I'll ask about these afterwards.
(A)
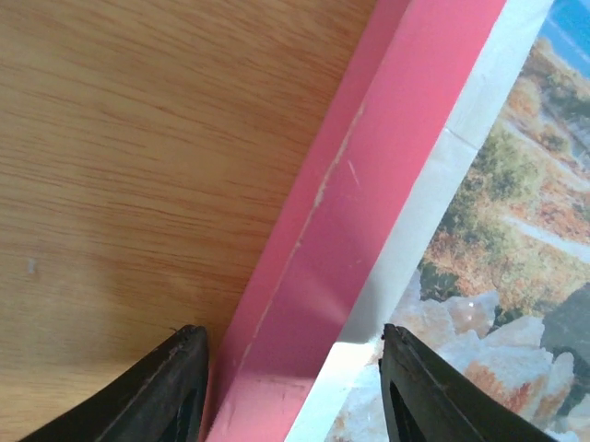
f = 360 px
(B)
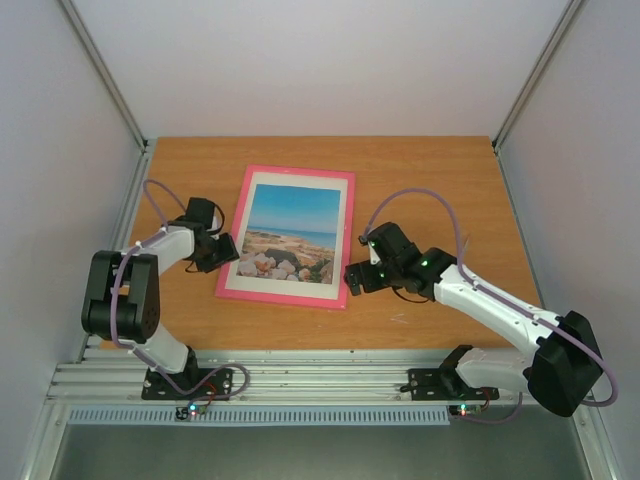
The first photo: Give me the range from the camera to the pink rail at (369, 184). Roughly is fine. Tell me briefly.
8 centimetres from the camera.
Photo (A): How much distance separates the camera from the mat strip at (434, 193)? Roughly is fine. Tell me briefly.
Estimated at 10 centimetres.
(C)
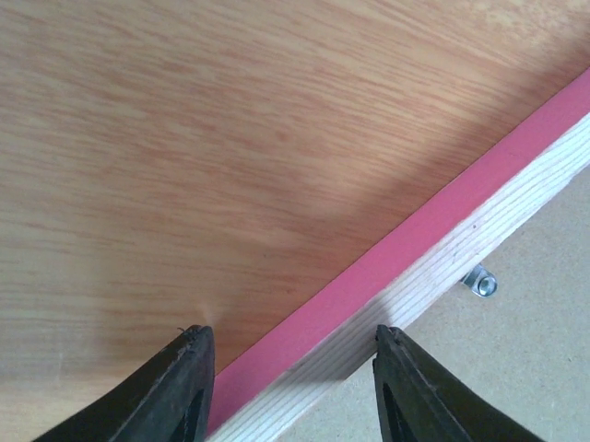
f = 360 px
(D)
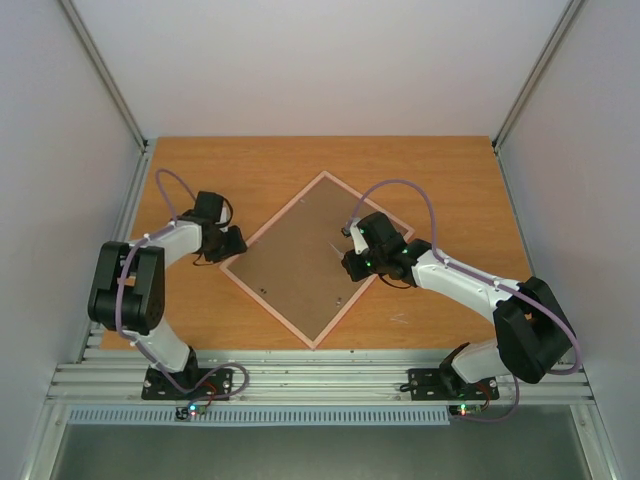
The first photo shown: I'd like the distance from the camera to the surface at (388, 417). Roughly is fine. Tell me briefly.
Somewhere near 9 centimetres.
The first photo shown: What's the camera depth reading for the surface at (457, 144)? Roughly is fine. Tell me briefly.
Around 10 centimetres.
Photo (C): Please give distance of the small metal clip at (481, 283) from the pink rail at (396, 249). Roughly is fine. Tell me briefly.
They're about 4 centimetres apart.
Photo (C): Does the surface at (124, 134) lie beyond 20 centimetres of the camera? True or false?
false
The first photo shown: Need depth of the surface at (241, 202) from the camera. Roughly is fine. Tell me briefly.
I'd estimate 9 centimetres.
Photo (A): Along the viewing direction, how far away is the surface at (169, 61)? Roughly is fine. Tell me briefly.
8 centimetres.
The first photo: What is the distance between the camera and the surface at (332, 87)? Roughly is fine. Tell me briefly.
Around 9 centimetres.
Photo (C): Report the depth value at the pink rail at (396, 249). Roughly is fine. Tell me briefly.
10 centimetres, roughly.
